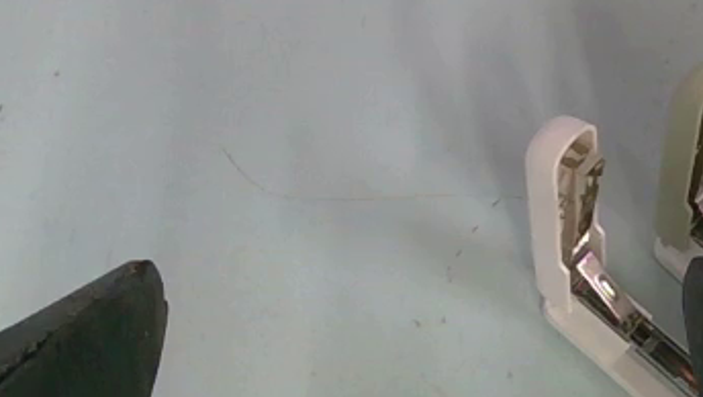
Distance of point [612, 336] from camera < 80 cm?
Yes
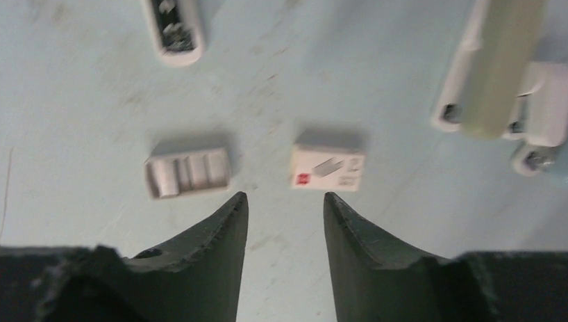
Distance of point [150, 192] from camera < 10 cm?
No
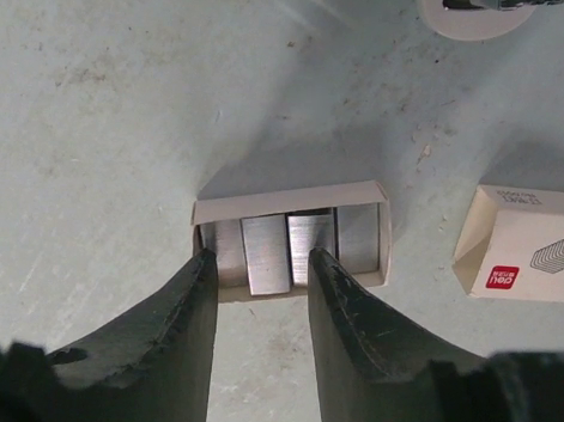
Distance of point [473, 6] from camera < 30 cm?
Yes
